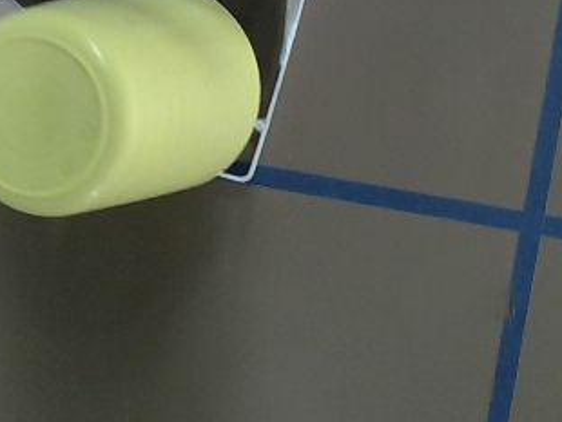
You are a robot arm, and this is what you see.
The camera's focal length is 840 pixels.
How much more depth does point (180, 24) have than point (80, 24)? -> Roughly 3.5 centimeters.
How much more depth does point (332, 64) have than point (42, 201)? -> Roughly 15.4 centimeters.
What's the z-distance of point (370, 363) from the camera? -> Roughly 38.9 centimeters.
Point (73, 314) is how far from the camera? -> Roughly 38.5 centimeters.
Point (42, 201) is how far from point (73, 314)? -> Roughly 16.8 centimeters.
I'm wondering how far point (332, 64) is from point (499, 379). -> Roughly 16.3 centimeters.
If I drew a straight line from point (180, 24) to point (370, 363), how long would it be? -> Roughly 19.9 centimeters.
